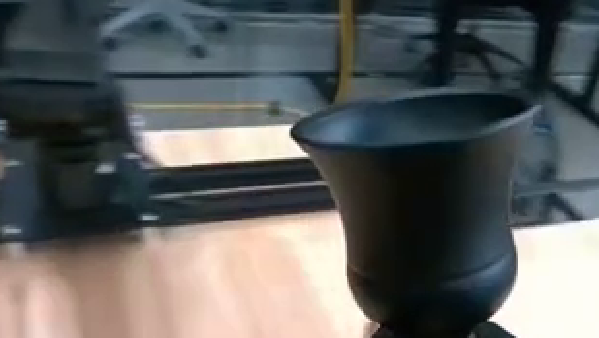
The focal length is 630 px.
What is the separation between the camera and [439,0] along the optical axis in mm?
2874

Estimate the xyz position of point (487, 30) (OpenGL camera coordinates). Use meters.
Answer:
(1.126, 0.826, -3.733)

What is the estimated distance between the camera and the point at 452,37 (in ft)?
9.55

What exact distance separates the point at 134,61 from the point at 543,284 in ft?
9.39

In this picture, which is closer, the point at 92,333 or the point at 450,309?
the point at 450,309

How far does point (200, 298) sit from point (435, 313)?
0.46 m

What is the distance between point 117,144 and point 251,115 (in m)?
2.08

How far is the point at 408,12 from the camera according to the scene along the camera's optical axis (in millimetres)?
3889

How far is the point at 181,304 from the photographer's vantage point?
520 millimetres

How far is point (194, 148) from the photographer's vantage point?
2.382 ft

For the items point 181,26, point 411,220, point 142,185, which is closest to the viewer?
point 411,220

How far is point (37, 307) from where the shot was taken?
1.658 ft

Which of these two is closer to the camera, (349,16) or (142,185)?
(142,185)

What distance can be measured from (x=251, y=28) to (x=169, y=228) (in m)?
3.08

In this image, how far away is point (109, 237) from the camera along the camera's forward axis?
58.6 cm

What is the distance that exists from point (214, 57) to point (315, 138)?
3145 millimetres

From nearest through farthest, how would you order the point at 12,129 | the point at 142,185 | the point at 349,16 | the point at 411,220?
the point at 411,220
the point at 12,129
the point at 142,185
the point at 349,16

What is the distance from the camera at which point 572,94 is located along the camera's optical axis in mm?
3226

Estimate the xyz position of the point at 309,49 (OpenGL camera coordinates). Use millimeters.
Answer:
(64, 614, -3386)

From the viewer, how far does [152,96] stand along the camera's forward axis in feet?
9.04

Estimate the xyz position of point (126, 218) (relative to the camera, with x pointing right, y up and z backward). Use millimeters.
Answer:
(-151, -46, -586)

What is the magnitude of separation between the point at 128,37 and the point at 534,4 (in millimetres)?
1931

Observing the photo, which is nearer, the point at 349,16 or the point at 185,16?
the point at 349,16
